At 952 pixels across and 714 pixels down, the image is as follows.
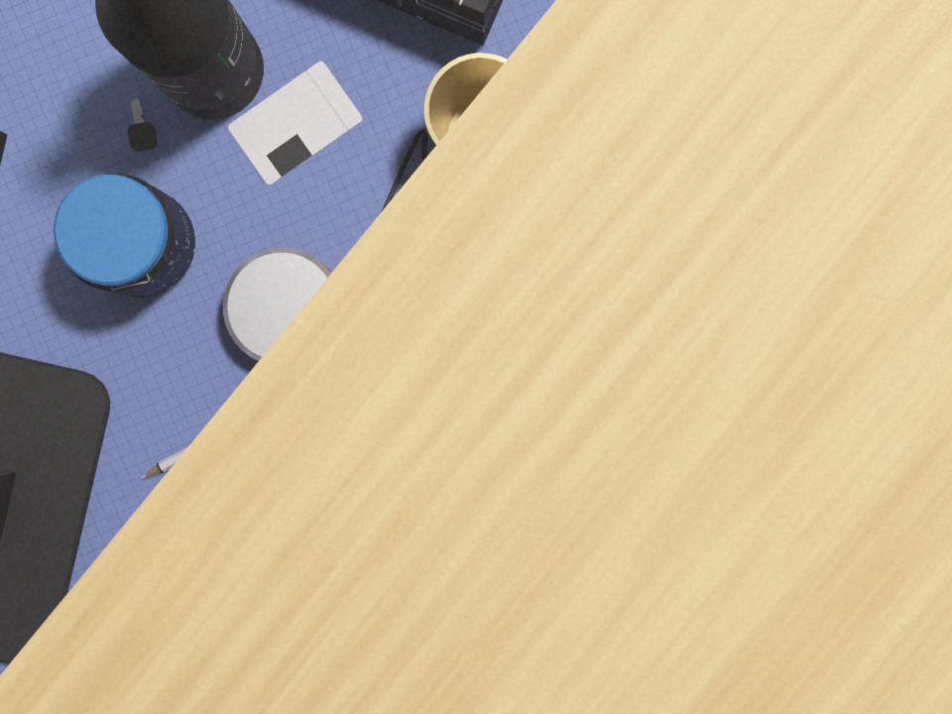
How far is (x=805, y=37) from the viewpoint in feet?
1.271

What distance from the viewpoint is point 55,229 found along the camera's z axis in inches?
38.14

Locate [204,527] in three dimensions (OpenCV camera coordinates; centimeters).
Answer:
(-7.2, 4.5, 38.6)

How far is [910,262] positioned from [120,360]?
2.555 ft

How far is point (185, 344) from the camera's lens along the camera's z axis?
1066mm

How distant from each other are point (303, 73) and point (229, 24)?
0.151 metres

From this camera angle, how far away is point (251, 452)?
0.386 m

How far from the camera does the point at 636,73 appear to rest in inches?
15.25

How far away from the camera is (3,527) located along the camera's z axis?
3.457 feet

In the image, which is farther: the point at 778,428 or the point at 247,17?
the point at 247,17

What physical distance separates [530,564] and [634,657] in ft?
0.122

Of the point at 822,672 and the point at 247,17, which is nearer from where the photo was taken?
the point at 822,672

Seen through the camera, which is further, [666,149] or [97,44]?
[97,44]

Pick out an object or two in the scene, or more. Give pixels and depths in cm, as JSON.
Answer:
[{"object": "card", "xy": [295, 122], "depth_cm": 106.8}, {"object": "jar", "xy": [124, 235], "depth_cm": 96.8}]

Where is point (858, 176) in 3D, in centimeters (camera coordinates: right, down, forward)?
(10.2, -4.8, 38.7)

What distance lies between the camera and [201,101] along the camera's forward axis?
1001 millimetres

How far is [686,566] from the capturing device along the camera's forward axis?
385 mm

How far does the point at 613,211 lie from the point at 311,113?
28.09 inches
